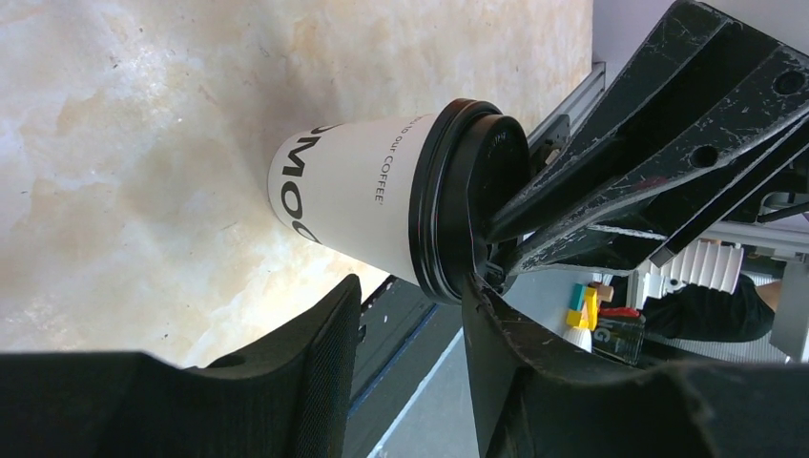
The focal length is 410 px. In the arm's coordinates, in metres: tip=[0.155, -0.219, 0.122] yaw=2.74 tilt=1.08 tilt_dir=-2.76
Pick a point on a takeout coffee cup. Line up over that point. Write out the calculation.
Takeout coffee cup: pixel (388, 188)
Spot straight below the gripper: (240, 239)
Offset right in the picture ≈ 0.012 m
Offset up in the picture ≈ 0.032 m
Picture right, in the arm's axes = (cos(yaw), sin(yaw)) = (cos(2.74), sin(2.74)) = (-0.920, 0.391)
Picture up, in the arm's axes = (-sin(yaw), cos(yaw)) = (-0.391, -0.920)
Move = offset right · picture right + offset up · picture up = 0.012 · (-0.920, 0.391) + 0.032 · (-0.391, -0.920) = (-0.024, -0.025) m
Target = tip + move = (0.155, -0.219) + (-0.024, -0.025) = (0.131, -0.244) m
Distance to move = √((-0.024)² + (-0.025)²) = 0.035 m
Lined up before the move (within 0.02 m)? 0.035 ≥ 0.02, so no
